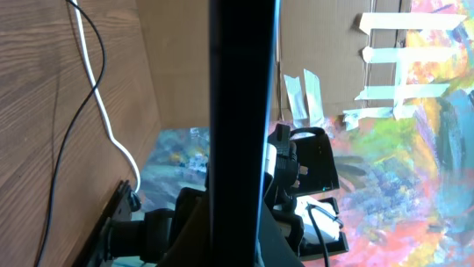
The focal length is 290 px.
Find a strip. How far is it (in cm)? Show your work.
Pixel: (376, 20)
Endpoints: (360, 24), (464, 18)
Size in pixels = sqrt((464 - 360)^2 + (24 - 18)^2) = 104 px
Real size ≈ 34.3 cm
Depth = focal length * real size / size in pixels = 290 * 34.3 / 104 = 95.6 cm
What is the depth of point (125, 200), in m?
0.642
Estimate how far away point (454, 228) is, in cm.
123.5
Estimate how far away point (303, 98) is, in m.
1.007
